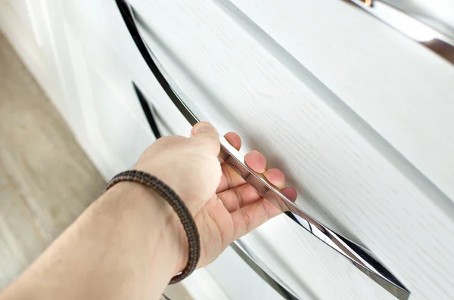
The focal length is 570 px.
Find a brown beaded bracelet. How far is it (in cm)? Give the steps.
Position in the image: (178, 209)
Edges: (135, 170), (199, 258)
Size in pixels = sqrt((199 - 135)^2 + (258 - 170)^2) = 109 px
Real size ≈ 6.8 cm
Distance = focal length * real size / size in pixels = 570 * 6.8 / 109 = 35.6 cm
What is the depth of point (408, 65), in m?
0.274
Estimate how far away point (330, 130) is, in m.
0.314
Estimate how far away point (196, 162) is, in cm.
39.6
